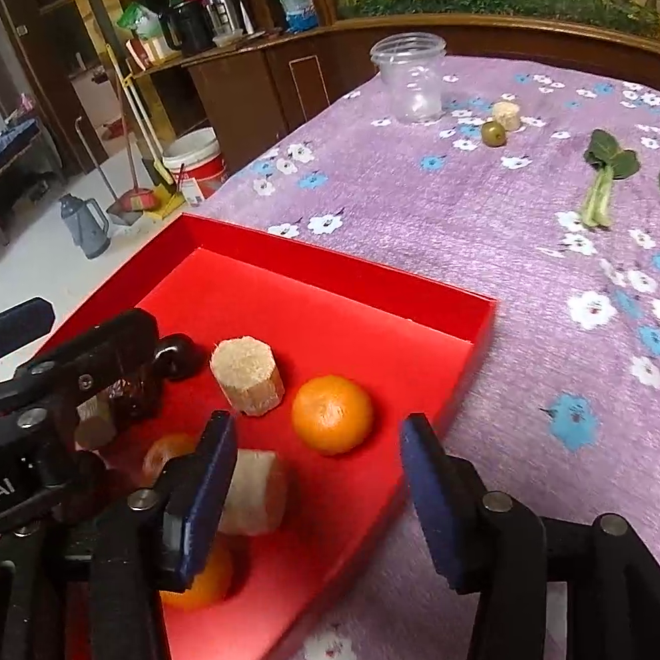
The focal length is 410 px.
If the green fruit @ (492, 132) slides left in the image, does the sideways gap between it and the tangerine @ (332, 415) get smaller?
Answer:
yes
To decrease the gap between the tangerine @ (332, 415) and the green fruit @ (492, 132) by moving only the tangerine @ (332, 415), do I sweep it left or right in the image?
Answer:
right
With a depth crop keeping only points farther than some threshold, which of the tangerine @ (332, 415) or the green fruit @ (492, 132) could be kept while the other is removed?
Answer:
the green fruit
